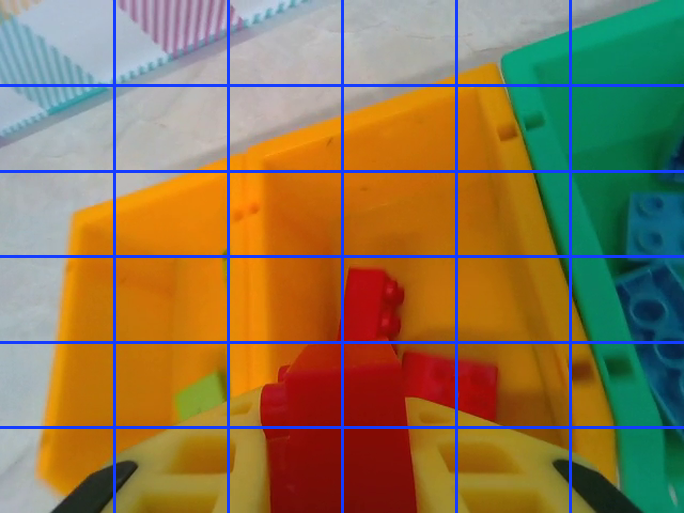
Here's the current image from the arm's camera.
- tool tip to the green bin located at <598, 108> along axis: 127 mm
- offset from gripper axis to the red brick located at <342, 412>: 1 mm to the left and 27 mm up
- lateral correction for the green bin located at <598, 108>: 114 mm to the right
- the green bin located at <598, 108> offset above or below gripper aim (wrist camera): 51 mm up
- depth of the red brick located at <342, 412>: 58 mm
